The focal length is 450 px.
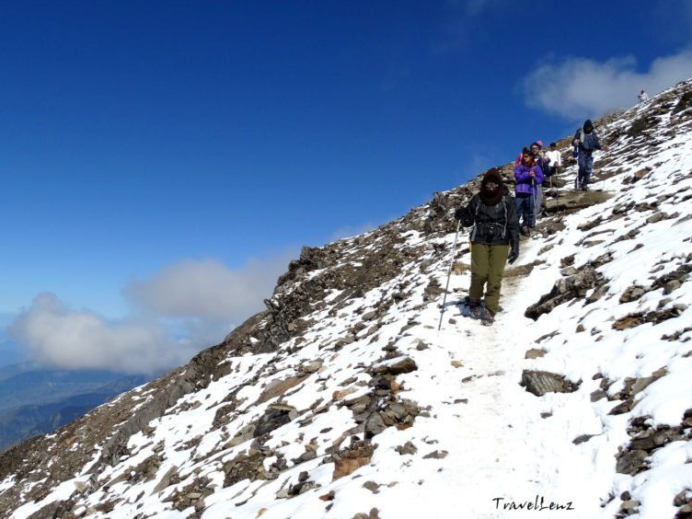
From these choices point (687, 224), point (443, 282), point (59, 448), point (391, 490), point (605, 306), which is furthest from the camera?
point (59, 448)

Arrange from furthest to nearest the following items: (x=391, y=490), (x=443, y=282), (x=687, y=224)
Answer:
1. (x=443, y=282)
2. (x=687, y=224)
3. (x=391, y=490)

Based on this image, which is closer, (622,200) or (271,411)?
(271,411)

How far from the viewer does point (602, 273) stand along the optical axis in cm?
1187

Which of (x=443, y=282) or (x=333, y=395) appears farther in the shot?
(x=443, y=282)

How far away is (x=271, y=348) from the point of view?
80.1 ft

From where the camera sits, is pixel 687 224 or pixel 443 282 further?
pixel 443 282

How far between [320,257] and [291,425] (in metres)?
22.5

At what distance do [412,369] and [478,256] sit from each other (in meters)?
4.13

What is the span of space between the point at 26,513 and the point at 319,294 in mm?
18110

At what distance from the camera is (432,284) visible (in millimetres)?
16950

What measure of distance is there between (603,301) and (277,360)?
1422 centimetres

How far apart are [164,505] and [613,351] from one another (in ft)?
35.7

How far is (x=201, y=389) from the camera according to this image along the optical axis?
24114 mm

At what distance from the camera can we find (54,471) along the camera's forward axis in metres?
24.3

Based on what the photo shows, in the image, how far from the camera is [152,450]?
18190 mm

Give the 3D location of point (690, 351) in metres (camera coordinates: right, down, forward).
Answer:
(4.92, 1.32, 6.82)

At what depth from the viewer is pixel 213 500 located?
32.0 feet

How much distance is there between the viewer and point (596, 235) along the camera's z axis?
50.5 feet

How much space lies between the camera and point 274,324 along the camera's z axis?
26.3 metres

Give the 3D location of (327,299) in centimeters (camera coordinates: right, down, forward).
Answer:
(-116, 233, 2584)

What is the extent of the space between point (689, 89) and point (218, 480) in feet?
138

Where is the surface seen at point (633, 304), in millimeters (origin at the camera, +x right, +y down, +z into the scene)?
(5740, 901, 9460)
